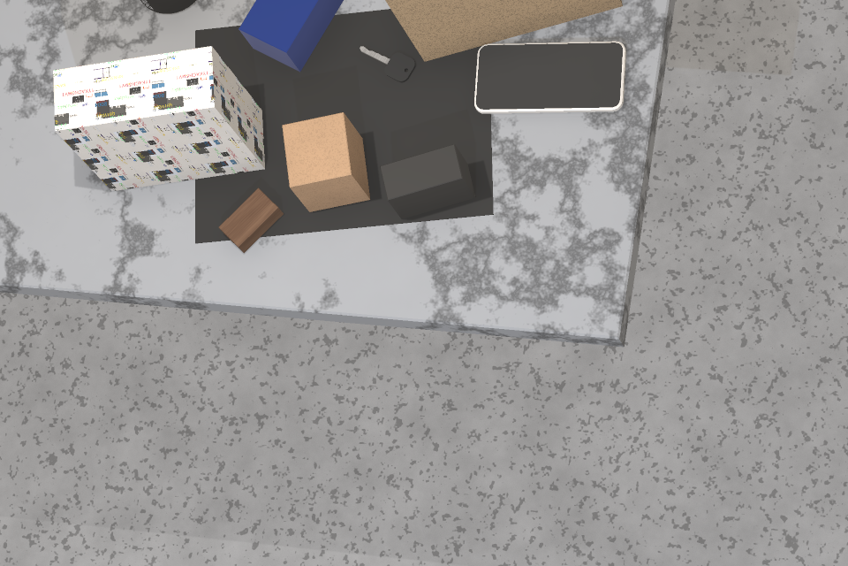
the block at (251, 220) distance to camera: 11.5 ft
the box at (326, 162) distance from viewpoint: 11.3 ft
d(the key at (394, 65), pixel (218, 125)): 0.7 ft
